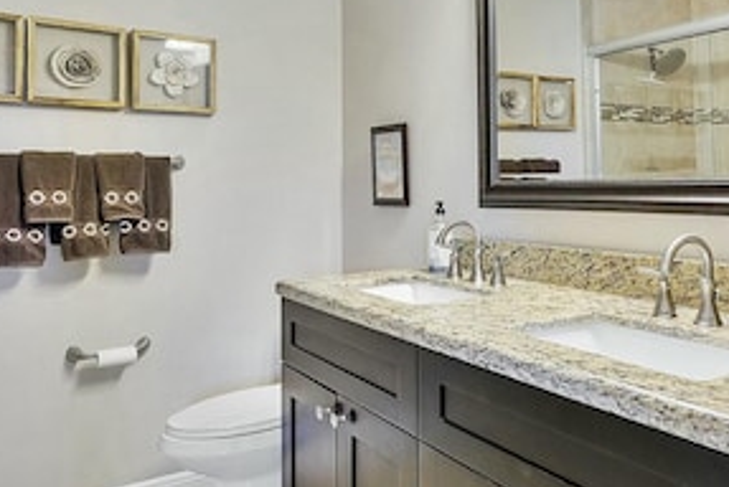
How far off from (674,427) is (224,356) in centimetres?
228

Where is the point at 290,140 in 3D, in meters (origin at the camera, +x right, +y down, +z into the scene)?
(-0.27, -0.43, 3.01)

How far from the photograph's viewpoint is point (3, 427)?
2650 mm

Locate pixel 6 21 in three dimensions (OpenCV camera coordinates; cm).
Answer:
(-112, -73, 253)

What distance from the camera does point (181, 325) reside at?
2.86m

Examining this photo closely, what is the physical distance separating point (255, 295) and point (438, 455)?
1676 millimetres

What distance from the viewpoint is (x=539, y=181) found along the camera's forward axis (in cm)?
199

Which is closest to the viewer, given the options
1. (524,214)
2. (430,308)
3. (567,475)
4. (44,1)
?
(567,475)

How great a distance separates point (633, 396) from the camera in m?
0.92

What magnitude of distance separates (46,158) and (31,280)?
0.41 meters

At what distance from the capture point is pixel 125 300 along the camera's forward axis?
2775 millimetres

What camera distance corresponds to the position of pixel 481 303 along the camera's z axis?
5.57 ft

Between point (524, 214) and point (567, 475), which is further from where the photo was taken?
point (524, 214)

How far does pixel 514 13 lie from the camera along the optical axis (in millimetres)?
2048

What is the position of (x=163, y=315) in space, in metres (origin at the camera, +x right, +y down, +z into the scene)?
(-0.69, 0.25, 2.83)

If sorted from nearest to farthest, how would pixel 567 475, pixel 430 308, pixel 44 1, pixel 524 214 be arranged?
pixel 567 475, pixel 430 308, pixel 524 214, pixel 44 1

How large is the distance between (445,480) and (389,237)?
1462 mm

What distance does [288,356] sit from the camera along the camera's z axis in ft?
7.06

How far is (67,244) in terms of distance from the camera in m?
2.60

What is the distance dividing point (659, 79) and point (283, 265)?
6.01 ft

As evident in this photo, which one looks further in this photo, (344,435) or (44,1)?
(44,1)

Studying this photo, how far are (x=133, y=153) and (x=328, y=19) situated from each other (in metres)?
0.95
